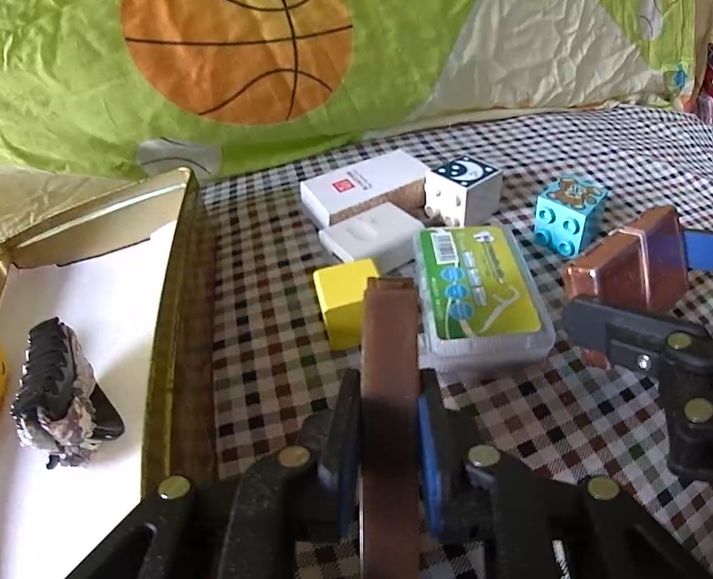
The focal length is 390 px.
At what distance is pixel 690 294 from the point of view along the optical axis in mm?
167

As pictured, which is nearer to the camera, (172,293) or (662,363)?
(662,363)

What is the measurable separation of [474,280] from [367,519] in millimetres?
108

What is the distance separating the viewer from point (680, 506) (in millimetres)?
94

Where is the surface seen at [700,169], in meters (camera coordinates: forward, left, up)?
(0.274, -0.355, 0.126)

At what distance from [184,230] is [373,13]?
0.649 ft

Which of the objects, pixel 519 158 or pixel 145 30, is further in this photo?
pixel 519 158

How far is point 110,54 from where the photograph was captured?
0.177m

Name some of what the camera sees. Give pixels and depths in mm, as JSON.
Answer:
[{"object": "yellow cube", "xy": [345, 294], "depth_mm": 161}, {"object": "checked cloth", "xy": [623, 422], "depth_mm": 128}, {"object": "gold metal tray", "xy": [169, 294], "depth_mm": 145}]

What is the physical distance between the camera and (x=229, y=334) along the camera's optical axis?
0.622 ft

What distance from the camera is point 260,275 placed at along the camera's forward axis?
0.719 feet

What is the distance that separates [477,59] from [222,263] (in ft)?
0.867

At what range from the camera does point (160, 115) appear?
0.721 feet

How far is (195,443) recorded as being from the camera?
0.126 metres

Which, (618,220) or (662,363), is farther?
(618,220)

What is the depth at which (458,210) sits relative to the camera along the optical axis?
0.718ft

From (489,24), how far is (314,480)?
34.5 centimetres

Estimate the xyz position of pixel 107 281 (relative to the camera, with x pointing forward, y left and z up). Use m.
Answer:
(0.224, 0.167, 0.005)
